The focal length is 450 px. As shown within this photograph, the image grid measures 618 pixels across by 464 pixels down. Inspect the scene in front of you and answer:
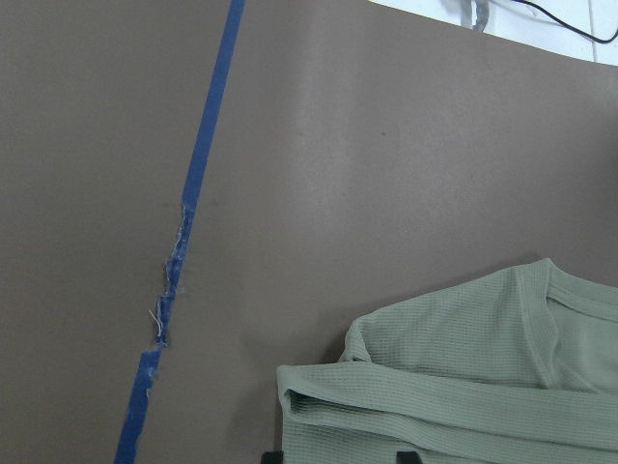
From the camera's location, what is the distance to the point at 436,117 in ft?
1.105

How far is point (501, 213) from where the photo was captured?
323 mm

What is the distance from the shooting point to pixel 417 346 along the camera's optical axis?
0.280m

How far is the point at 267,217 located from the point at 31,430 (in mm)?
171

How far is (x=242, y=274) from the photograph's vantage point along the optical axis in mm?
273

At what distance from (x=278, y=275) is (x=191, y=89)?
0.458 feet

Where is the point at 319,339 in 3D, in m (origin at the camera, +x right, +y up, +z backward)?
(0.006, -0.063, -0.270)

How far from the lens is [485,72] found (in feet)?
1.180

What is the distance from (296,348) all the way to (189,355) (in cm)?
6.1

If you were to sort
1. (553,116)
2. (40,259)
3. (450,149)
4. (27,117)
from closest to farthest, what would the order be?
(40,259) → (27,117) → (450,149) → (553,116)

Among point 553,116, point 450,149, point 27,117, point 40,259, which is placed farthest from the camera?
point 553,116

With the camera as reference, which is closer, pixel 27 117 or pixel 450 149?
pixel 27 117

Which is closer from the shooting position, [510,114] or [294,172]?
[294,172]

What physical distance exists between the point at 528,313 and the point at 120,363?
0.843 ft

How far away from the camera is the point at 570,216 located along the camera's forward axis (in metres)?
0.333

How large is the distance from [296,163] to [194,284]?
104 mm

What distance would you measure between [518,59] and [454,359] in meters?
0.253

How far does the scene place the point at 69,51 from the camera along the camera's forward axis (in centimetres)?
29.4

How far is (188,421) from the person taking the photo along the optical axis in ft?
0.798

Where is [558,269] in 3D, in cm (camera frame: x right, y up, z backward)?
(17.6, -2.4, -31.7)

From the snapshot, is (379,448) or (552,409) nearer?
(379,448)

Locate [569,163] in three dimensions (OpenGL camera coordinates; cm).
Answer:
(20.2, 5.5, -34.8)

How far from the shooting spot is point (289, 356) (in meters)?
0.264
